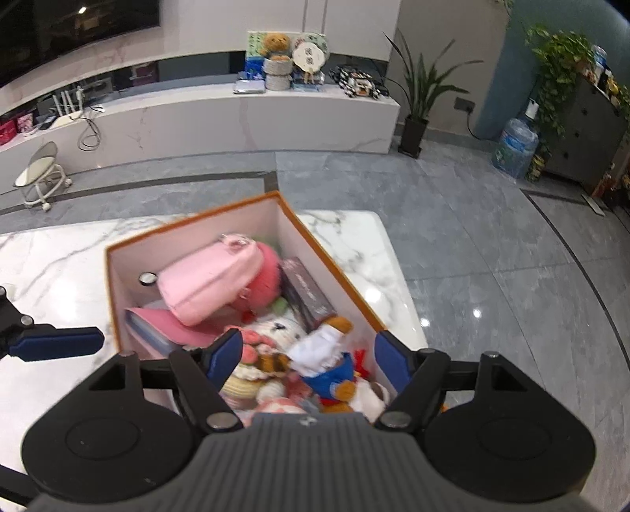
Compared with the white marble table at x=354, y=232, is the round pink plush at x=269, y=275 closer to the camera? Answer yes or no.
Yes.
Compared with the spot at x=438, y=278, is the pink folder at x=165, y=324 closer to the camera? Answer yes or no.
Yes.
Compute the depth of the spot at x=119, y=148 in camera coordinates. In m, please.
It's 1.207 meters away.
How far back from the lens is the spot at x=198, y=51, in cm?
Somewhere near 113.2 centimeters.
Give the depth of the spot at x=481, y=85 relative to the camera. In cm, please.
Looks like 143.2 centimeters.
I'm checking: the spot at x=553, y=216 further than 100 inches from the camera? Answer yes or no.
No.
